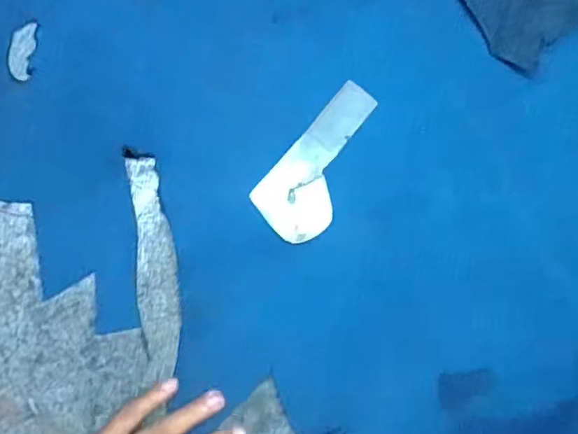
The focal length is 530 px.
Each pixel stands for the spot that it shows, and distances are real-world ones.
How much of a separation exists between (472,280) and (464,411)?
10.6cm

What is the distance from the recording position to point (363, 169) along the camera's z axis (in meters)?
0.442

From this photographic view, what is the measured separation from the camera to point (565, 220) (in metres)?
0.443

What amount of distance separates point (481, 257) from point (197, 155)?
0.253m

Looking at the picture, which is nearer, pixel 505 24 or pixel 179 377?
pixel 179 377

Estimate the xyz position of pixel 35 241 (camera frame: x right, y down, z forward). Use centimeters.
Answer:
(-19.9, 1.9, 41.3)

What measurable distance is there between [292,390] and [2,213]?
267 mm

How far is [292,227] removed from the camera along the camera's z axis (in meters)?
0.423

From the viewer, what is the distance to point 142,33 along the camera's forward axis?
1.442ft

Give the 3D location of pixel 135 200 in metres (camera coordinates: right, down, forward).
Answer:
(-0.123, -0.013, 0.421)

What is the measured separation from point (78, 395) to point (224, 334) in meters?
0.118

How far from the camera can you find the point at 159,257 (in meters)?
0.417

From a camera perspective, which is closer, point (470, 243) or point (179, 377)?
point (179, 377)

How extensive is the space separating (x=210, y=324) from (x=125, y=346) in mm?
67

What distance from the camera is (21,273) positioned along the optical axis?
40.8cm

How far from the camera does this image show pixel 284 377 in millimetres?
413

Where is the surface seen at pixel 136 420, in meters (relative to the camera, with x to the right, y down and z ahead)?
(-0.110, 0.147, 0.382)

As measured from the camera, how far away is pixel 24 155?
0.417 meters

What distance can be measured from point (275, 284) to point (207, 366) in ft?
0.270

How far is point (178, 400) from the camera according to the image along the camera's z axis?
40.0 centimetres
